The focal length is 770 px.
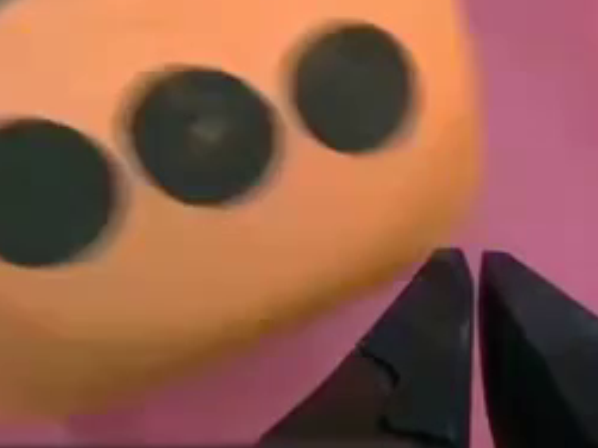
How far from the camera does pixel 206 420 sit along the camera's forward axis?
0.542ft

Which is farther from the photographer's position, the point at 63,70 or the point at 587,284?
the point at 587,284

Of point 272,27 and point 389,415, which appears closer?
point 389,415

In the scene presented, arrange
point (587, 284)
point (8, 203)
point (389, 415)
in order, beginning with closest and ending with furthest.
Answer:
point (389, 415)
point (8, 203)
point (587, 284)

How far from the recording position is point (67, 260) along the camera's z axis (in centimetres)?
8.9

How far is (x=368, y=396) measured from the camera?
2.62 inches

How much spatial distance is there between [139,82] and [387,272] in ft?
0.125

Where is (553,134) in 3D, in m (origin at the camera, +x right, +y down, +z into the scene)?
(0.065, -0.023, 0.192)

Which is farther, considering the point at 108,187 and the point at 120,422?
the point at 120,422

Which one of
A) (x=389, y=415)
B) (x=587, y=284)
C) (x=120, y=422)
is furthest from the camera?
(x=587, y=284)

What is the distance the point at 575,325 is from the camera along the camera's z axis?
7.9cm

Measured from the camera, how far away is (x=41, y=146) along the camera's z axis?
88 mm

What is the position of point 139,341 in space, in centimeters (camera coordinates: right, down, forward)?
(-1.7, 1.3, 9.1)

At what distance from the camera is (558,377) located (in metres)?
0.070

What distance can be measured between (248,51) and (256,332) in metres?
0.033

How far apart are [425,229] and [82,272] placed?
4.2 cm

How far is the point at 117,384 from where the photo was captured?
9.2cm

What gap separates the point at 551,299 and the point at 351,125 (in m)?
0.032

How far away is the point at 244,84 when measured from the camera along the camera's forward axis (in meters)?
0.093

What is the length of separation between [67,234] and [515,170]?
128 mm

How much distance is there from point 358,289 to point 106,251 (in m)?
0.030

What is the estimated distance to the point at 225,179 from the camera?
9.2 centimetres

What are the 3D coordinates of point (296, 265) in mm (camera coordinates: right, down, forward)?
(0, 5, 94)
